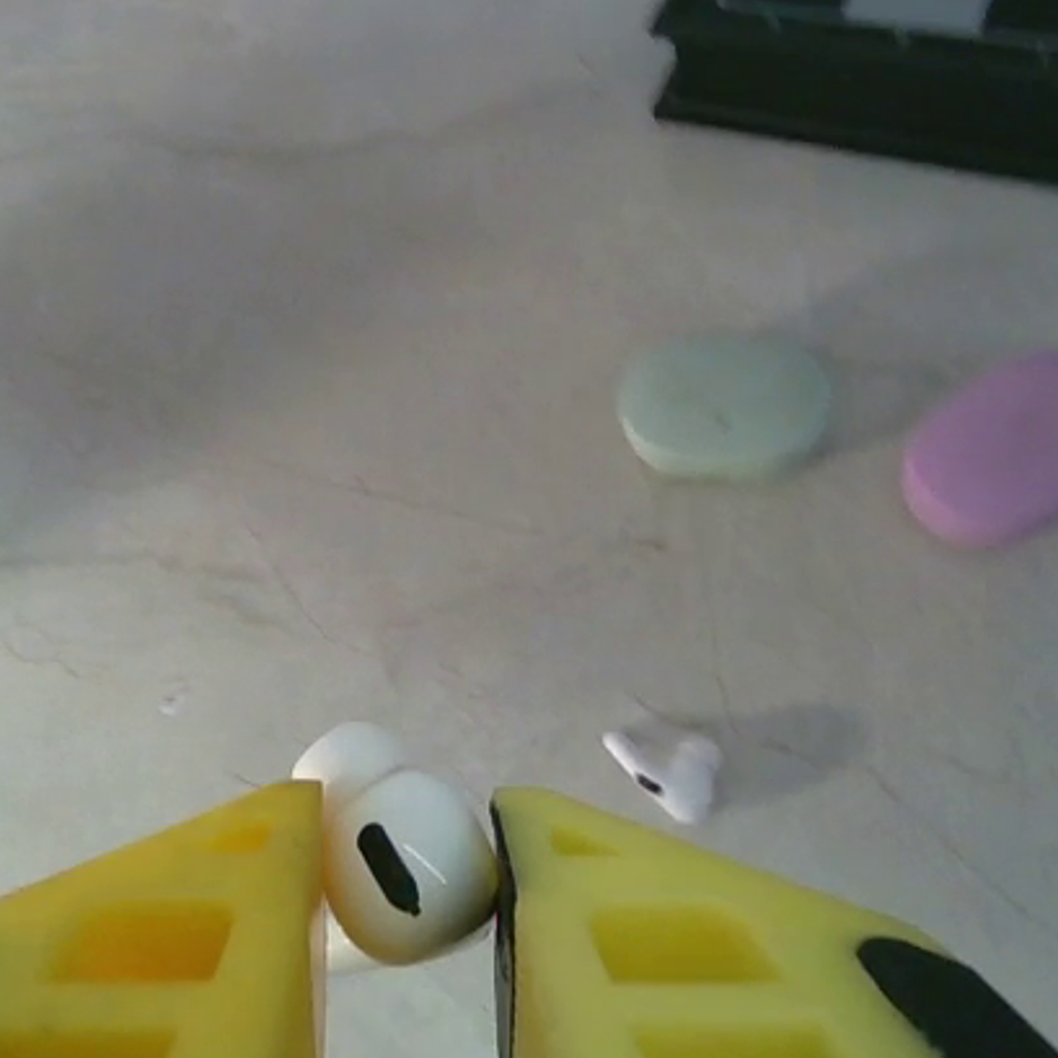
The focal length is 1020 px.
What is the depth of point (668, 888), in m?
0.070
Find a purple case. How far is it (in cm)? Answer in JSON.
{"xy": [1036, 433], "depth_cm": 26.8}
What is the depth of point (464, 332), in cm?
35.7
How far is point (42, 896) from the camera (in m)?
0.070
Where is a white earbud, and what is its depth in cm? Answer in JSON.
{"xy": [410, 854], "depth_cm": 8.3}
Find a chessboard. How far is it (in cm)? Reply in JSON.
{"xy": [994, 1], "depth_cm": 31.2}
